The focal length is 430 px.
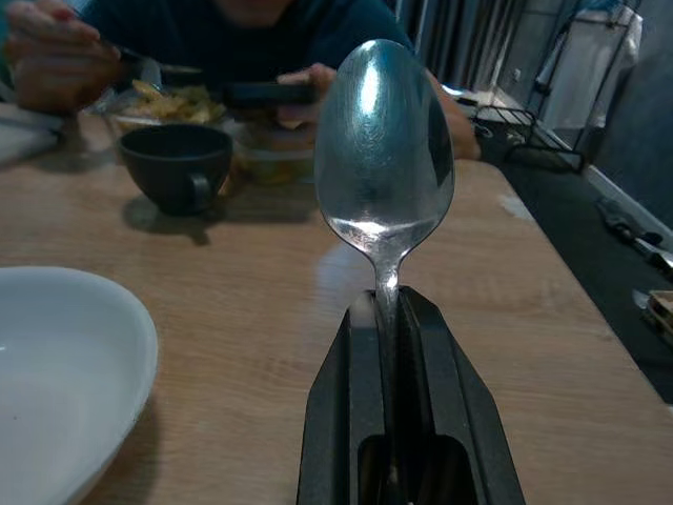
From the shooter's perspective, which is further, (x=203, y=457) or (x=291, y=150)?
(x=291, y=150)

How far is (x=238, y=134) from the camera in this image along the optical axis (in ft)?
1.373

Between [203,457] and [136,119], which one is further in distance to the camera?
[136,119]

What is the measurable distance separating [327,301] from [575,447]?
169 millimetres

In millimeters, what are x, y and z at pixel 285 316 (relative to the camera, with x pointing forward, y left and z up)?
(285, 34, -46)

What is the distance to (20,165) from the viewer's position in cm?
45.0

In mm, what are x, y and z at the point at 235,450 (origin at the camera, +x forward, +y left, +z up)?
(202, 48, -97)

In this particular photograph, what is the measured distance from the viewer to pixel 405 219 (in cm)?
12.2

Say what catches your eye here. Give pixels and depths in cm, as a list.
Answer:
- metal spoon [384, 142]: 12.2 cm

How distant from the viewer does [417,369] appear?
0.074 meters

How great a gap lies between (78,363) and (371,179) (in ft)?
0.604

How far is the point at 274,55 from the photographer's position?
0.598 m

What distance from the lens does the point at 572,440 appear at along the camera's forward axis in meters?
0.227

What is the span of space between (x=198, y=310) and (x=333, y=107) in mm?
196

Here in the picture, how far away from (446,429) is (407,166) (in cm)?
7.6

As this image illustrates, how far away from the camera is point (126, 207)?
395 mm

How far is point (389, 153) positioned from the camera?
0.399ft

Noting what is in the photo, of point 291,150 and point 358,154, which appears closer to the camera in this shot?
point 358,154
